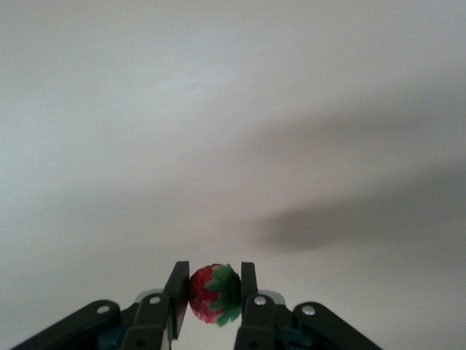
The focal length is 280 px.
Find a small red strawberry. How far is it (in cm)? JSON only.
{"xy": [214, 284], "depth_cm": 14.9}
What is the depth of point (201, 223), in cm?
24.9
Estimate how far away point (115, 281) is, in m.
0.283
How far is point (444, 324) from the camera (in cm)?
23.4
